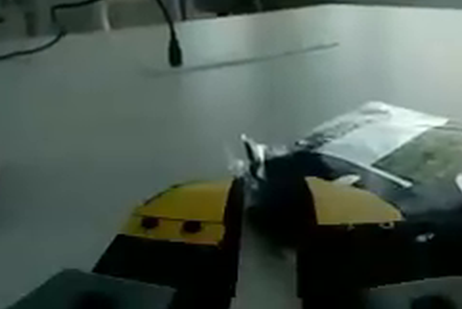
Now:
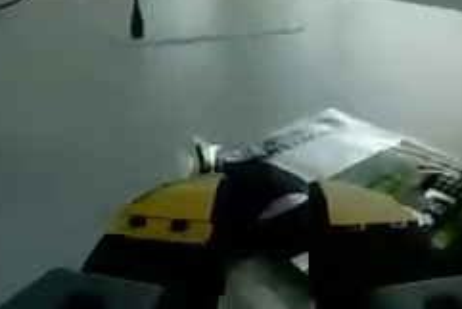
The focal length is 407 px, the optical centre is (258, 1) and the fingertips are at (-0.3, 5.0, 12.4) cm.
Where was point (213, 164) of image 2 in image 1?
[262, 158]
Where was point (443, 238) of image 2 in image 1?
out of view
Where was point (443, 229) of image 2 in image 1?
out of view
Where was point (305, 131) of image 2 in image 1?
[350, 122]
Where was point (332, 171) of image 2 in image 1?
[382, 153]
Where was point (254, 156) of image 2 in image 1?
[301, 148]
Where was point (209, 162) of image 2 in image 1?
[259, 156]
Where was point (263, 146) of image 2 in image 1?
[311, 139]
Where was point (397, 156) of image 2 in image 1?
[444, 133]
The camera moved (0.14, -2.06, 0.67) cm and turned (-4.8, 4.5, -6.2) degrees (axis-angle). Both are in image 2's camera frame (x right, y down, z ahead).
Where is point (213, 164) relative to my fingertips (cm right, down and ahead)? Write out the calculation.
Same point in image 1: (262, 158)
Lens distortion: large, but it mostly cancels out here
Without the rotation = (262, 158) rotated by (4.8, -4.5, 6.2) degrees = (216, 118)
Shift in y = 118 - 164 = -46 px
Pixels from centre = 118 - 1 = 117 px
Depth = (focal length * move down - pixels from centre * move ahead) / shift = (407 * (-2.06) - 117 * 0.67) / (-46) = (-838.42 - 78.39) / (-46) = -916.81 / (-46) = 19.9 cm
Right of the camera ~ -2.3 cm
Down from the camera ~ 8.5 cm
Offset = (right, down, depth) - fingertips = (-2.3, 8.5, 19.9) - (-0.3, 5.0, 12.4) = (-2.0, 3.5, 7.5) cm
Would the fingertips close on that exact spot? no
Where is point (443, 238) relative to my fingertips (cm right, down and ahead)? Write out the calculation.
Same point in image 1: out of view, so can't triangulate
Depth by eye ~ 13.3 cm
Right of the camera ~ 7.6 cm
Down from the camera ~ 9.8 cm
Offset = (right, down, depth) - fingertips = (7.6, 9.8, 13.3) - (-0.3, 5.0, 12.4) = (7.9, 4.8, 0.9) cm
Would the fingertips close on that exact spot? no
